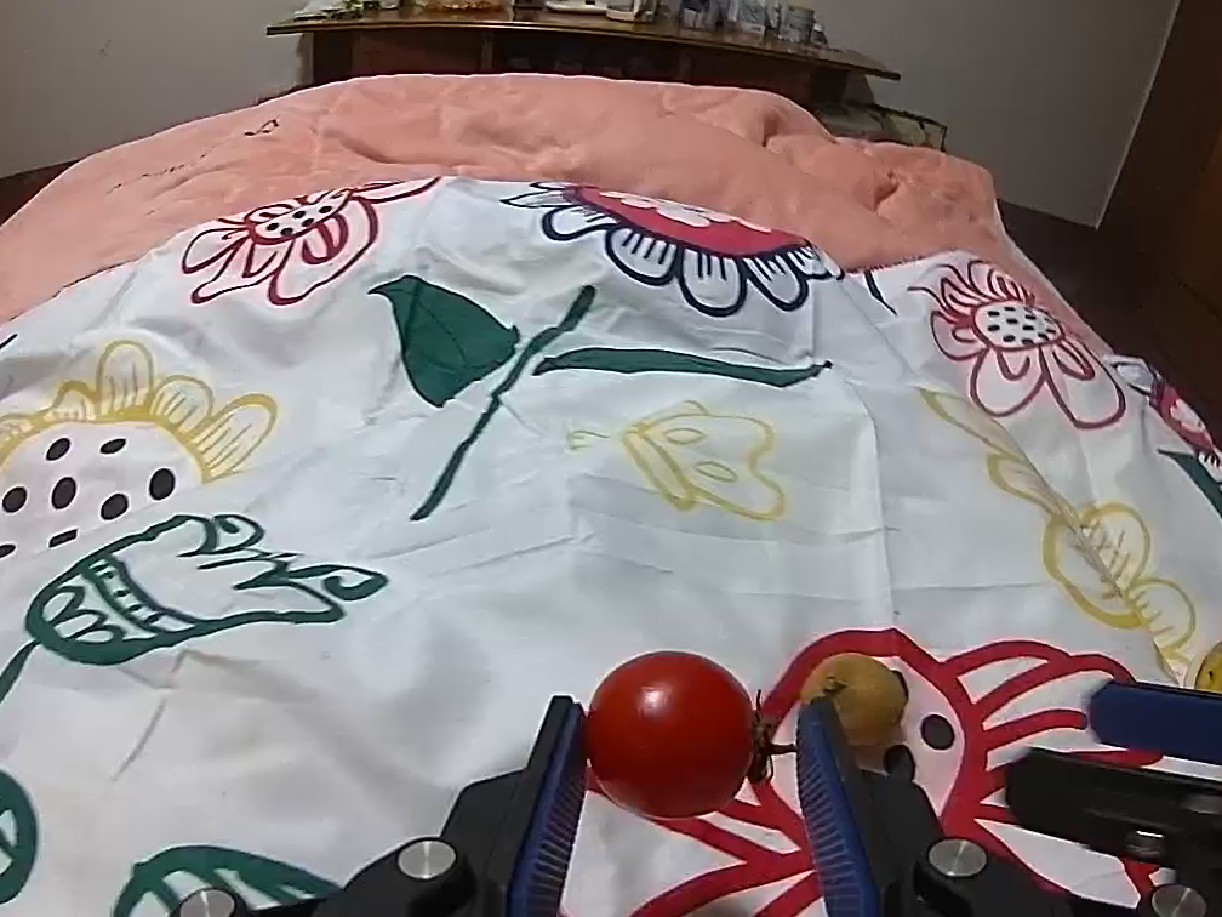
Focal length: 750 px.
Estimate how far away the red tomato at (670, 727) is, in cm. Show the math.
Actual size ≈ 2.8 cm
Edges: (670, 651), (670, 818)
Size in pixels = 818 − 651 = 167 px
Distance from the camera = focal length × actual size ÷ size in pixels = 750 × 2.8 ÷ 167 = 12.6 cm
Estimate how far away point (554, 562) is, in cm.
22.2
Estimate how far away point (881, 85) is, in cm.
246.2
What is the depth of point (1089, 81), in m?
2.448
